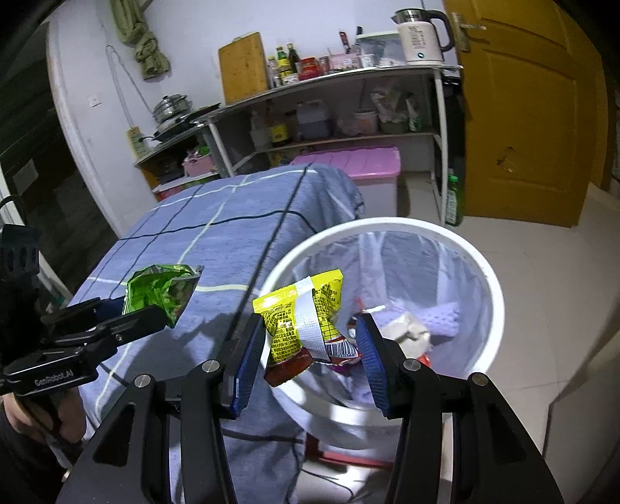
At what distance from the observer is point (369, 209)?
96.3cm

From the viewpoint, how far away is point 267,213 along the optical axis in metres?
0.381

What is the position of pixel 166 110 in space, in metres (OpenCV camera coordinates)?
(-0.974, -1.030, 1.178)

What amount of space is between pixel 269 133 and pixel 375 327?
134.7 cm

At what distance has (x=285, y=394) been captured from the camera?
163 millimetres

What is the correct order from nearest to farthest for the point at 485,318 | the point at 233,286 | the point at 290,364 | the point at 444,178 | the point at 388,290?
the point at 290,364 < the point at 485,318 < the point at 233,286 < the point at 388,290 < the point at 444,178

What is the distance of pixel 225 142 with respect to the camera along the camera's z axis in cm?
105.1

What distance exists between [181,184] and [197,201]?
99.1 cm

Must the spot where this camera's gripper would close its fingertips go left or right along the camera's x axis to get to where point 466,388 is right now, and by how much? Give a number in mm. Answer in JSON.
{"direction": "right", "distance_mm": 53}

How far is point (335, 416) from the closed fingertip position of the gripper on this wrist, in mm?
73

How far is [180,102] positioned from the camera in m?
1.204

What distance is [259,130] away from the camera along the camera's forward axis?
117.5 centimetres

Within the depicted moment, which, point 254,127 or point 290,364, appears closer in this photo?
point 290,364

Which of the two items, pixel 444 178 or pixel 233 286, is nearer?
pixel 233 286

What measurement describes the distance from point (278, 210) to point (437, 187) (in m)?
1.096

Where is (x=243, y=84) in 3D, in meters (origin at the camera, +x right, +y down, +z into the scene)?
(-0.381, -1.031, 1.075)

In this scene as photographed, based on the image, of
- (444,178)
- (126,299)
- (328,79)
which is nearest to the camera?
(126,299)

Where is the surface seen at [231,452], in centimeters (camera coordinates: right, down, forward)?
(-7.1, 17.8, 16.1)

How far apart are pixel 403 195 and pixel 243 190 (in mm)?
1056

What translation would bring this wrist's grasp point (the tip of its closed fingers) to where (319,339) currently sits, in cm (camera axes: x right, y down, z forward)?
(0.4, -0.2, -2.8)

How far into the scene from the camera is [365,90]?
101.2cm

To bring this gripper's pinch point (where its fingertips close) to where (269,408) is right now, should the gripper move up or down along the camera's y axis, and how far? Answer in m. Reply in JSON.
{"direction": "down", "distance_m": 0.121}

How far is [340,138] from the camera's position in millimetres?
1069

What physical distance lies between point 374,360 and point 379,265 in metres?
0.246

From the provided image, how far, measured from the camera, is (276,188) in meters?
0.447

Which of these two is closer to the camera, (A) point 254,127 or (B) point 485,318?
(B) point 485,318

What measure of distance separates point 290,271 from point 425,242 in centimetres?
16.9
